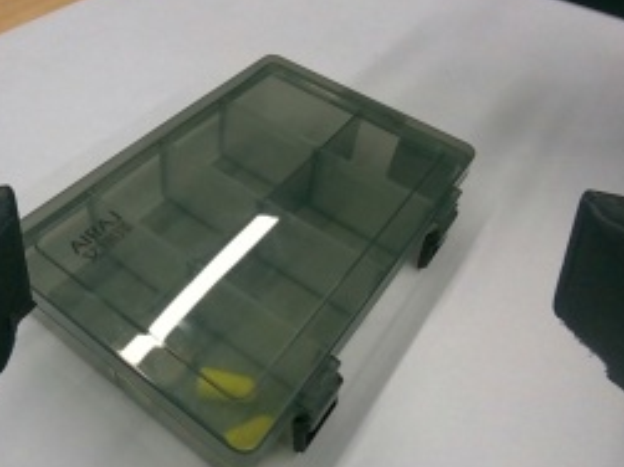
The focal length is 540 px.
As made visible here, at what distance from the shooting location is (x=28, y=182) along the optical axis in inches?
11.25

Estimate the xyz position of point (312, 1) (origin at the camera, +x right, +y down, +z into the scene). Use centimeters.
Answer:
(-0.1, -20.2, 47.0)

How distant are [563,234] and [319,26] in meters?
0.25

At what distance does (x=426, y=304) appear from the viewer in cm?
27.6

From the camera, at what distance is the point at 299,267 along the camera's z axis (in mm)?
255

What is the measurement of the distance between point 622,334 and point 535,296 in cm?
22.4

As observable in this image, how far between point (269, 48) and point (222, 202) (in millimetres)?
198

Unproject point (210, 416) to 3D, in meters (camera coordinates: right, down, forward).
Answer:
(-0.034, 0.061, 0.178)

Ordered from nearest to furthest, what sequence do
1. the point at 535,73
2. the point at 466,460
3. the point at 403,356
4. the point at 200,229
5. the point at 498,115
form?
the point at 466,460 → the point at 403,356 → the point at 200,229 → the point at 498,115 → the point at 535,73

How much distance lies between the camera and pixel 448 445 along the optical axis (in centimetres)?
22.9

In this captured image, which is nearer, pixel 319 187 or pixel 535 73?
pixel 319 187

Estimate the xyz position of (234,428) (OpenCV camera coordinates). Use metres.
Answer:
(-0.026, 0.064, 0.176)

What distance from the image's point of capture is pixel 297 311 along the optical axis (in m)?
0.26

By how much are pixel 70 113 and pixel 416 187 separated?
0.22m

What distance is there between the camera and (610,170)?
1.220 feet

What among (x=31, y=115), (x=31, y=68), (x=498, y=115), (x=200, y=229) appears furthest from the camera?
(x=498, y=115)

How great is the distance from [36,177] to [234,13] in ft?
0.76

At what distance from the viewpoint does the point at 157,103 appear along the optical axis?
349 mm

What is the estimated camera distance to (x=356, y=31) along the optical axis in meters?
0.45

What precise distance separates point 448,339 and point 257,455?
12.2 cm

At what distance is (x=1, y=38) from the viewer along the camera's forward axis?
1.221 feet

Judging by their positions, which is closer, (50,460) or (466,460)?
(50,460)

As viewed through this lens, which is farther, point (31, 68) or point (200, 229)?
point (31, 68)
